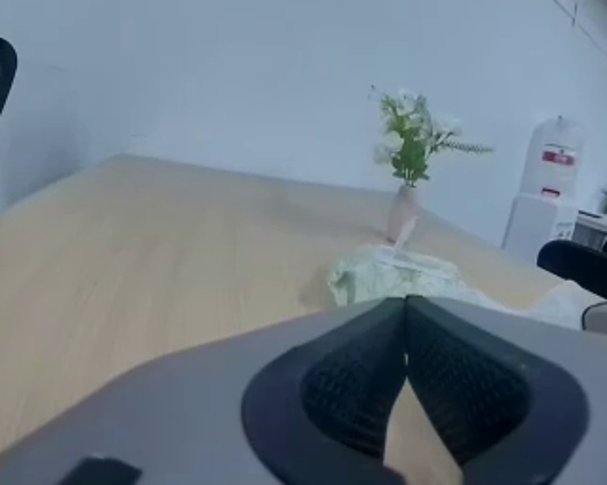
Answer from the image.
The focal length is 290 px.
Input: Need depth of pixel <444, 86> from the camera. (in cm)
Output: 98.7 cm.
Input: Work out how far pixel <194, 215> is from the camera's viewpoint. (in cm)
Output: 56.7 cm.
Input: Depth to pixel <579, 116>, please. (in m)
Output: 1.231 m.
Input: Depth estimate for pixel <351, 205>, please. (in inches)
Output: 32.7 in.
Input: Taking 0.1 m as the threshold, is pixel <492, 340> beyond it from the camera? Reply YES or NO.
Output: NO.
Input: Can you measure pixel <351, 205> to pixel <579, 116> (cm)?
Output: 192.7 cm.
